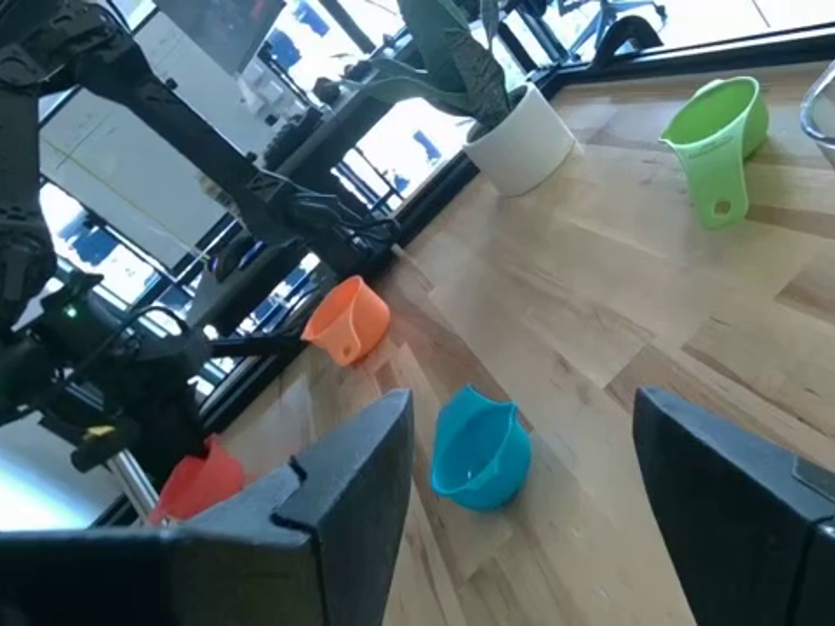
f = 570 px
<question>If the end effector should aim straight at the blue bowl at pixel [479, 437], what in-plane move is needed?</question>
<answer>Left 10mm, down 130mm</answer>
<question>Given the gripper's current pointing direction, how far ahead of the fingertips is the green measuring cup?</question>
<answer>Approximately 261mm</answer>
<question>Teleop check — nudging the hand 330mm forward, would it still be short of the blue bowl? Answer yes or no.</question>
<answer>No</answer>
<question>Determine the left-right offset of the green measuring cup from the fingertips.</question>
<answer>Right 135mm</answer>
